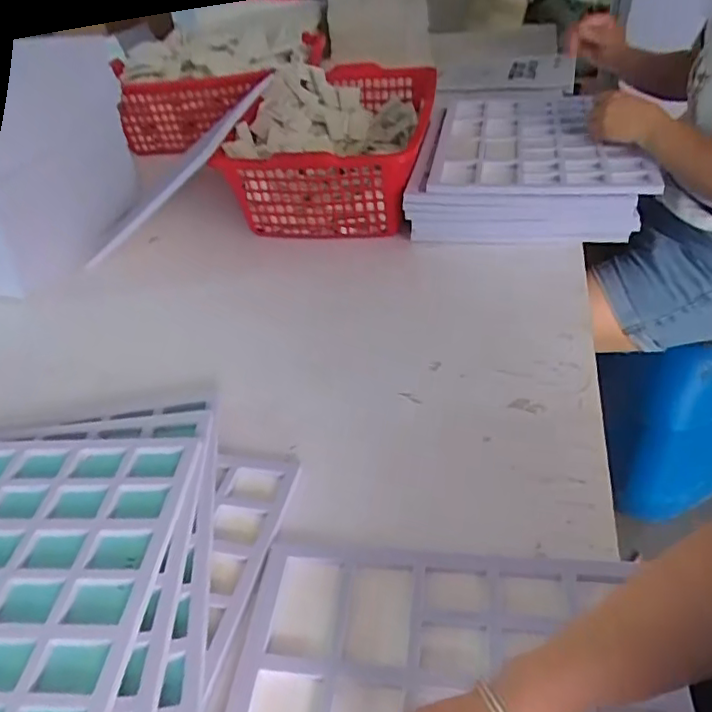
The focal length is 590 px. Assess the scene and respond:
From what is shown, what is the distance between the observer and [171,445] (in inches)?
24.98

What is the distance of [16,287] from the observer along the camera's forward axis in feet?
3.04

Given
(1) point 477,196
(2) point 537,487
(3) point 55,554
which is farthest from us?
(1) point 477,196

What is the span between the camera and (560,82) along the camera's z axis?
1.41m

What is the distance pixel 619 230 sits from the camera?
89.7 centimetres

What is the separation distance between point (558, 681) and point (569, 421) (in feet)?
1.15

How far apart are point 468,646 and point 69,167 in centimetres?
99.7

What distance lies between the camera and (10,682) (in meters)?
0.46

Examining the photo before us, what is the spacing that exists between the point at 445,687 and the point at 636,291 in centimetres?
71.7

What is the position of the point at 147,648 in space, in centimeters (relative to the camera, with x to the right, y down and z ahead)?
(-17.2, 24.1, 48.7)

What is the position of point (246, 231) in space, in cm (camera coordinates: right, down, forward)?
(-19.4, -22.1, 104.9)

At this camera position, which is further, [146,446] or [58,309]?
[58,309]

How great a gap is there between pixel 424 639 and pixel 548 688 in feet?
0.52

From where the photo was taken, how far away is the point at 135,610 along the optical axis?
505 millimetres

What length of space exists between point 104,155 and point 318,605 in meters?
0.89

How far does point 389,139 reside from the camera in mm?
1130

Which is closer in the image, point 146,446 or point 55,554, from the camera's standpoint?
point 55,554

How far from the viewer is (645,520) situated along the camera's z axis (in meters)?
1.32

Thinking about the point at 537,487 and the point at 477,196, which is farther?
the point at 477,196

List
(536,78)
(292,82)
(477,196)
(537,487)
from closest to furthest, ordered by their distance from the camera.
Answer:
(537,487)
(477,196)
(292,82)
(536,78)

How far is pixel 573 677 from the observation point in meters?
0.35

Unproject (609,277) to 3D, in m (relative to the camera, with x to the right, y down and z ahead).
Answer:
(0.412, -0.127, 0.960)

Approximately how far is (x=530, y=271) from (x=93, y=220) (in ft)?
2.63
